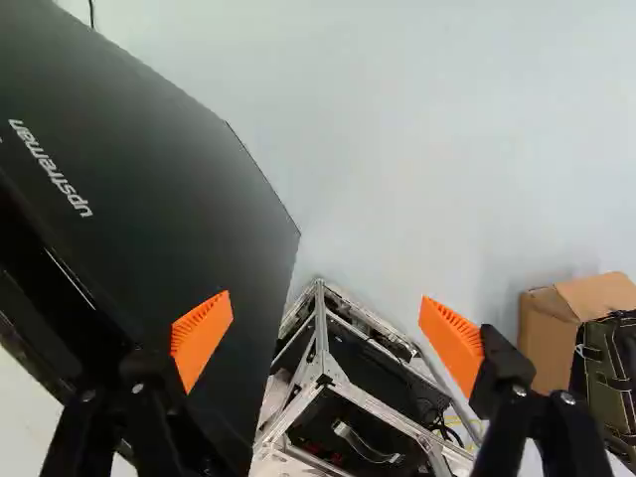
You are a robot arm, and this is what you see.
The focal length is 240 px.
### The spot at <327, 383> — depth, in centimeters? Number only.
42.1

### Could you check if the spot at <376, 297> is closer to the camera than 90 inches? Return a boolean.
True

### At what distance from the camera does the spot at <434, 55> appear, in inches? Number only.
31.2

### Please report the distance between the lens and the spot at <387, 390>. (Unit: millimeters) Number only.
621

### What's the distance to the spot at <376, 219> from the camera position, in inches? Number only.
36.3

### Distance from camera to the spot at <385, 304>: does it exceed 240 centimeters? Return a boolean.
False

